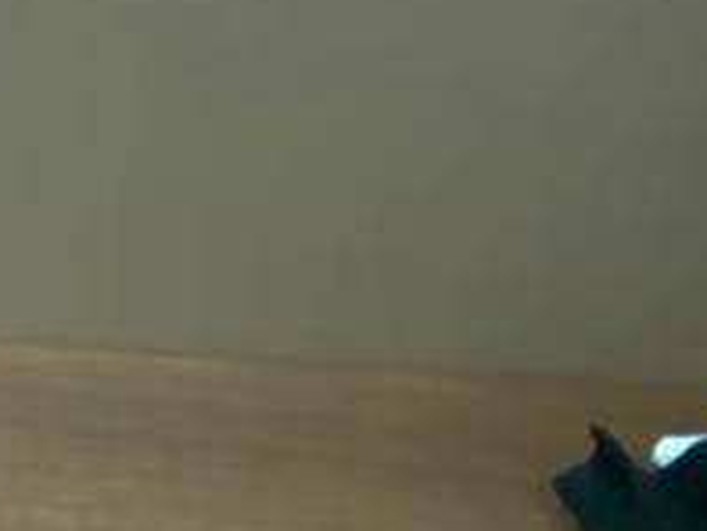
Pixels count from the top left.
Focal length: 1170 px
1. Depth to the surface at <130, 62>, please.
(A) 103.5 inches
(B) 22.5 inches
(C) 48.3 inches
(B)
2. Depth to the surface at <285, 120>, please.
(A) 65.7 inches
(B) 39.0 inches
(C) 23.2 inches
(D) 13.8 inches
(C)
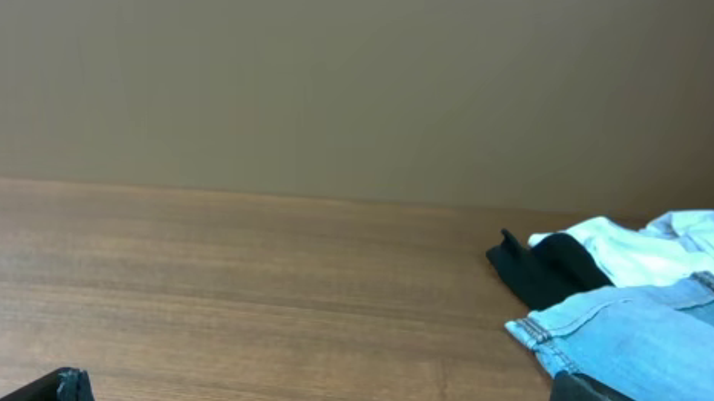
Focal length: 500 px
3. Depth to the surface at <149, 245>, please.
(A) 19.9 inches
(B) 9.2 inches
(A)
4. Depth to the surface at <638, 358>, please.
(A) 14.2 inches
(B) 117.3 inches
(C) 58.1 inches
(D) 28.8 inches
(A)
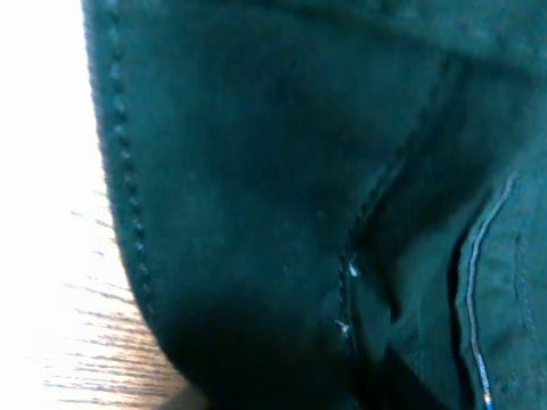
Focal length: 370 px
5. Depth to the surface at <471, 380>, please.
(A) 8.0 inches
(B) 12.3 inches
(C) 5.1 inches
(C)
6. Depth to the surface at <251, 246>, please.
(A) 3.5 inches
(B) 6.0 inches
(A)
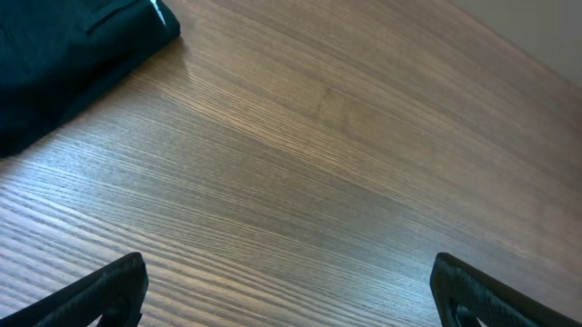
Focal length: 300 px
7. Depth to the surface at <516, 84>, please.
(A) 19.9 inches
(B) 38.8 inches
(A)
8. Depth to the surface at <326, 227>, please.
(A) 3.9 inches
(B) 21.0 inches
(C) 12.0 inches
(D) 6.9 inches
(C)
